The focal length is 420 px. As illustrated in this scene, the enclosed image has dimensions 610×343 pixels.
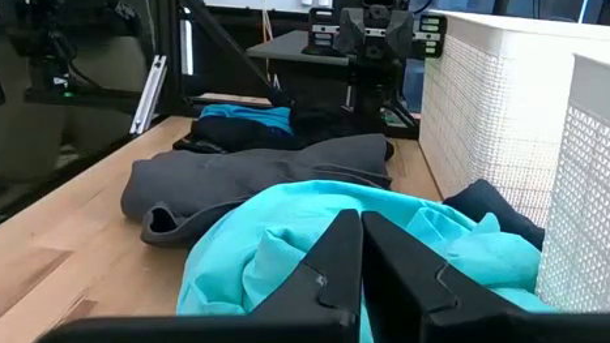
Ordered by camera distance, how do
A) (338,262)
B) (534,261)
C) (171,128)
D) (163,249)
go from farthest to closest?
(171,128) → (163,249) → (534,261) → (338,262)

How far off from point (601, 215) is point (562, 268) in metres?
0.050

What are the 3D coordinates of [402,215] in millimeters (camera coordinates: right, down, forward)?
(74, 33, 318)

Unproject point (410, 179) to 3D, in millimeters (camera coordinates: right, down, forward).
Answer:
(148, 11, 591)

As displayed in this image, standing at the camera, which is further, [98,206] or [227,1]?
[227,1]

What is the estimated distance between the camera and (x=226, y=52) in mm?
756

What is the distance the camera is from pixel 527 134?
1.253 feet

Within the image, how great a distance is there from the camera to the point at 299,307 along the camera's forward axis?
0.061 meters

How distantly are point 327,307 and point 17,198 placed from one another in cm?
52.2

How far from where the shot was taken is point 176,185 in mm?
427

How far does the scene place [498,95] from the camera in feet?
1.210

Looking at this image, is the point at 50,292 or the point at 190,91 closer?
the point at 50,292

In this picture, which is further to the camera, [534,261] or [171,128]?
[171,128]

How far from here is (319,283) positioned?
0.068 metres

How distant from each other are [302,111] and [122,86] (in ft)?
1.374

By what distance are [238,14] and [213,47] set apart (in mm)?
2887

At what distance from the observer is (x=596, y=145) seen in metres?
0.178

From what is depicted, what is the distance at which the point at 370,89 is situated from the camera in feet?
2.378

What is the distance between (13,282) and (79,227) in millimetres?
88

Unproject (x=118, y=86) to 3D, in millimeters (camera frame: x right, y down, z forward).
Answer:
(-374, -171, 864)

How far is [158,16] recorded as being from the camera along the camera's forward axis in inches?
28.93

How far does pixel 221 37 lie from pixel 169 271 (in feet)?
1.587

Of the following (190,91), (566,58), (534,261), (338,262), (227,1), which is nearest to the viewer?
(338,262)
